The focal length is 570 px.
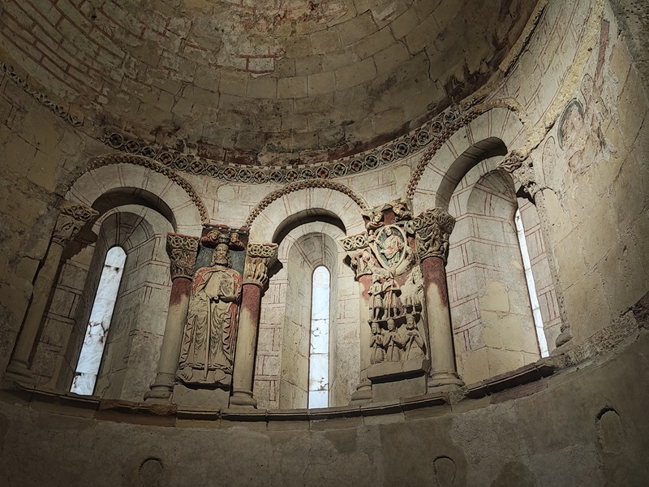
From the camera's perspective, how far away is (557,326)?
644cm

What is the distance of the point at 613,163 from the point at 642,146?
528mm

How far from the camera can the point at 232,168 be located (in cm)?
925

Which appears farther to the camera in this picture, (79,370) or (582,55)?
(79,370)

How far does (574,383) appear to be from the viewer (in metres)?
5.15

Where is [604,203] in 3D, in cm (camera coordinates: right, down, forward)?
(260, -37, 525)

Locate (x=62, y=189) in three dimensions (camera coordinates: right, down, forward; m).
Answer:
(-3.57, -0.73, 7.69)

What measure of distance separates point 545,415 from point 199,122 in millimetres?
6869

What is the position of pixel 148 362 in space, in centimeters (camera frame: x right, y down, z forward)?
(-238, 161, 766)

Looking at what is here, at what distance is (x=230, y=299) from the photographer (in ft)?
26.0

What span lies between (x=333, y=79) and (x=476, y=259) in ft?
13.7

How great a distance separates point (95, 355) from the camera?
7.97m

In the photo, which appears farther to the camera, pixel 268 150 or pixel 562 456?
pixel 268 150

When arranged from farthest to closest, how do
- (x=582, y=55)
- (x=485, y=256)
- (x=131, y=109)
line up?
(x=131, y=109) > (x=485, y=256) > (x=582, y=55)

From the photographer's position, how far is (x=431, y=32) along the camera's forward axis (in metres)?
8.96

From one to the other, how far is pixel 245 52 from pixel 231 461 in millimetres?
6757

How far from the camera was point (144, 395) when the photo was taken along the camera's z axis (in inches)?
281

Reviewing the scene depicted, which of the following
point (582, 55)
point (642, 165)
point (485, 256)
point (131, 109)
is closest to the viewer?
point (642, 165)

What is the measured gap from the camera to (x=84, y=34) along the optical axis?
342 inches

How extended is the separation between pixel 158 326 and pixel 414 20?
619cm

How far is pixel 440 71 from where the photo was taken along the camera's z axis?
879 centimetres

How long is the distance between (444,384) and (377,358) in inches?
36.1

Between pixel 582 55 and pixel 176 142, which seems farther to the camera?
pixel 176 142
